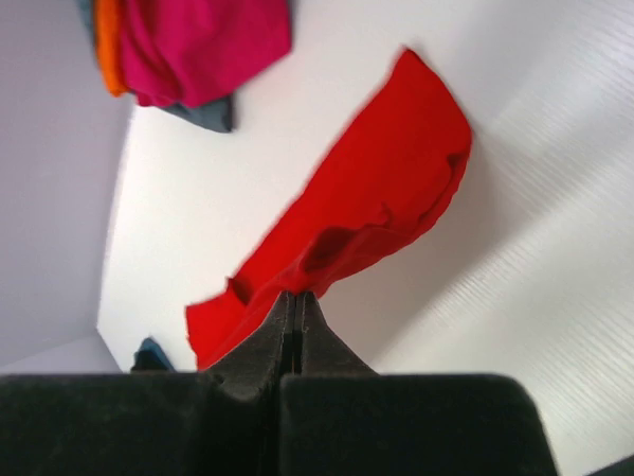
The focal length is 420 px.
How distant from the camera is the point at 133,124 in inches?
25.70

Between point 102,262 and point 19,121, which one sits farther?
point 102,262

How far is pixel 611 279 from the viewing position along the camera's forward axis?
280 millimetres

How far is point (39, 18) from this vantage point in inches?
19.75

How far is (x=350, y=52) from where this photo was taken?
1.226 feet

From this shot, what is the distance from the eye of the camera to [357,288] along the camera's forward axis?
1.400 ft

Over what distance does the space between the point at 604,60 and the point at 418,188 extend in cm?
13.9

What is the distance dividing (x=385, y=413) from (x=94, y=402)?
0.075 feet

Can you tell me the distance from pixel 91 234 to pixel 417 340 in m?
0.683

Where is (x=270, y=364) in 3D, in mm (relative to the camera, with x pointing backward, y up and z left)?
(-82, -25, 9)

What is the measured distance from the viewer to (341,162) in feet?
1.192

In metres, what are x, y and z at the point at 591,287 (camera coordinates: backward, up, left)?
(-0.289, -0.035, -0.193)

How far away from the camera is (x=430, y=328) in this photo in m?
0.381

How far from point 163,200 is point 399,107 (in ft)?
1.447

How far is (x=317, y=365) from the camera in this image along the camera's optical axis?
3.18 inches

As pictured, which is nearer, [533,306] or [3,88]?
[533,306]

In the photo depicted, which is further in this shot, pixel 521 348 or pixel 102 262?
pixel 102 262

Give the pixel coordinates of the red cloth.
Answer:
[377,198]
